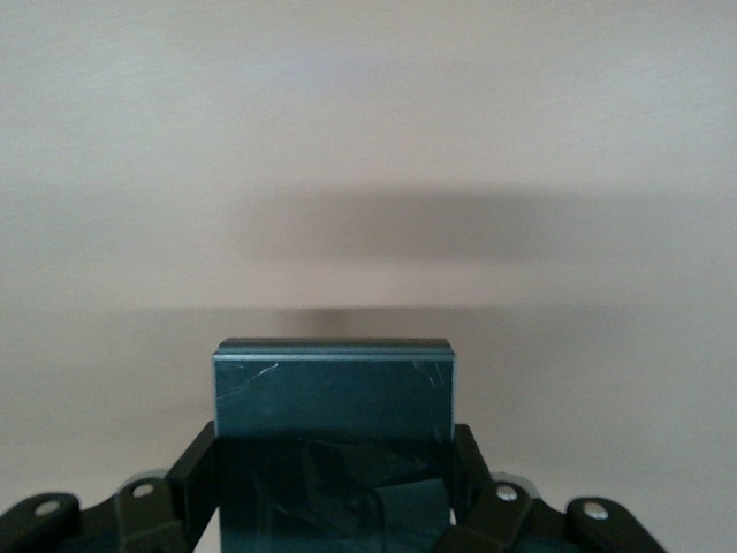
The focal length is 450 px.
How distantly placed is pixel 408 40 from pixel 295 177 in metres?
0.07

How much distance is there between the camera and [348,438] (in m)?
0.14

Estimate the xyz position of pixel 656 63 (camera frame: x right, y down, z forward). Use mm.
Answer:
(118, -89, 182)

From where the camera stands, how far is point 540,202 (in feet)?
0.64

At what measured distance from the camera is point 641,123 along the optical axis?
0.618ft

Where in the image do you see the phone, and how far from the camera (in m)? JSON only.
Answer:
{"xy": [334, 444], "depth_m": 0.135}

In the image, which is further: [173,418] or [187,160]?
[173,418]

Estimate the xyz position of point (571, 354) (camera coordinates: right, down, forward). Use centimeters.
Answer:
(9.7, 3.7, 21.6)

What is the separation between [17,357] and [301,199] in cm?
14.7

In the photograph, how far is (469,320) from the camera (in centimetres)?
20.8

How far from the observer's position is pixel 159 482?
115mm

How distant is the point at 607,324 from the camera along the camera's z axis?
0.698 ft

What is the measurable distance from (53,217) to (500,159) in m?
0.19

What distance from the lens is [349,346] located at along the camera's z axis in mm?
136

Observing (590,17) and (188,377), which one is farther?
(188,377)

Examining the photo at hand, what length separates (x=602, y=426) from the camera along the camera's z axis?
0.748 feet

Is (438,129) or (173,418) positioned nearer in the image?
(438,129)

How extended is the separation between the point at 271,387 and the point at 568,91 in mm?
164
